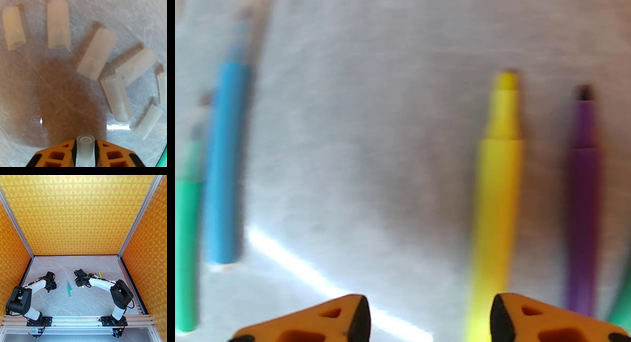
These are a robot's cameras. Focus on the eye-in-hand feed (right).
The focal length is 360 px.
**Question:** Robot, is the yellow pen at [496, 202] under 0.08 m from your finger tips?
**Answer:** Yes

